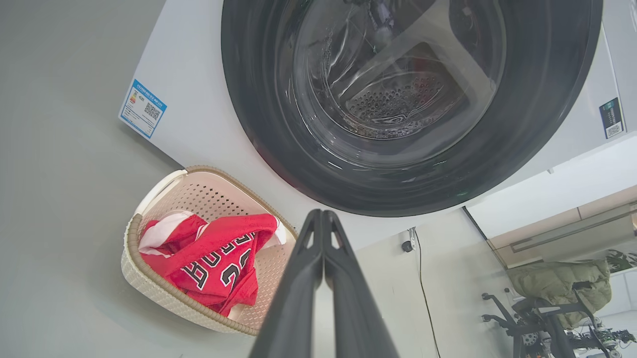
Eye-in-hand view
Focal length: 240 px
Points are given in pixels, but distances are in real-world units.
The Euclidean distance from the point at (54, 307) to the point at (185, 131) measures 12.5 inches.
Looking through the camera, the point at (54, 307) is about 11.3 inches away.
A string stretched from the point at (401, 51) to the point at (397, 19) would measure 1.6 inches.
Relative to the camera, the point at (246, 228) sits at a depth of 15.3 inches.
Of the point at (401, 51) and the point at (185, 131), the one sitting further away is the point at (185, 131).
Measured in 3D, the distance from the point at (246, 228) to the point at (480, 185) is 15.1 inches.
